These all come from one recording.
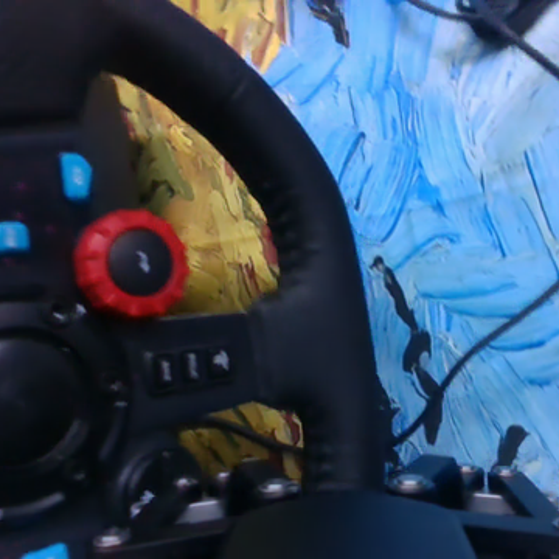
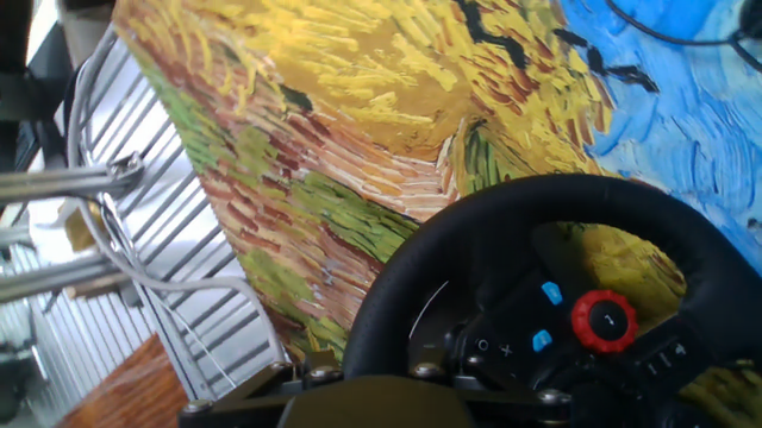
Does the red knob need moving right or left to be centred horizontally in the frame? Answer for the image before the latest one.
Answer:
right
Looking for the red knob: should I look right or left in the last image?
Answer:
right
